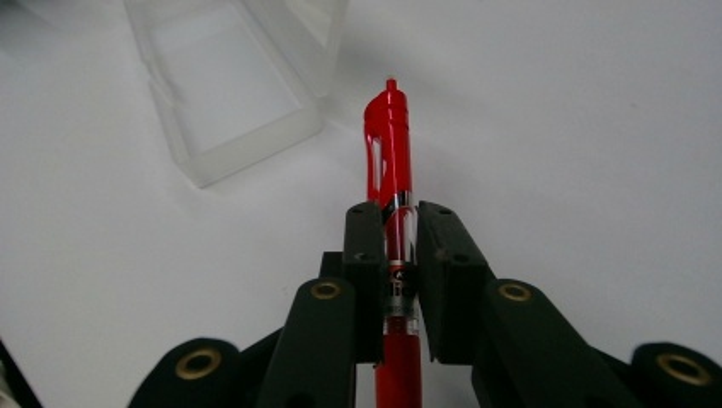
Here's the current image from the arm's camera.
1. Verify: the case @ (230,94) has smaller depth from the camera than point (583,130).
No
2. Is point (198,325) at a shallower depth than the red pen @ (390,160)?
No
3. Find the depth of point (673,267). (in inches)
Approximately 5.2 inches.
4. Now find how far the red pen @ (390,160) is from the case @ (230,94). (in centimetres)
Close to 15.6 centimetres.
